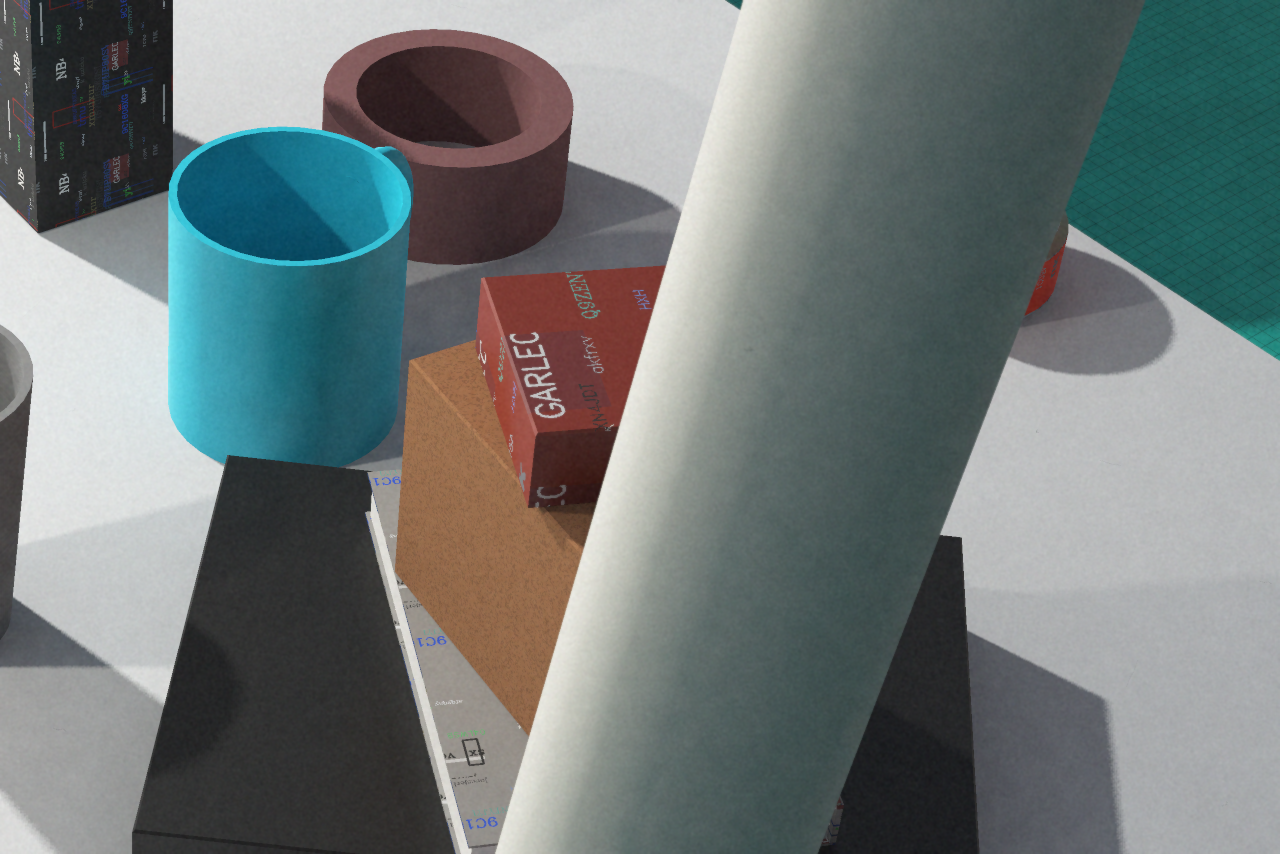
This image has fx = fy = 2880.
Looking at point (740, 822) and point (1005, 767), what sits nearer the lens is point (740, 822).
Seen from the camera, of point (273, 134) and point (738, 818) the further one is point (273, 134).
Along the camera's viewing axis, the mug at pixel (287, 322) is 101.5 centimeters out.
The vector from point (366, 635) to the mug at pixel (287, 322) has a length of 13.2 centimeters.
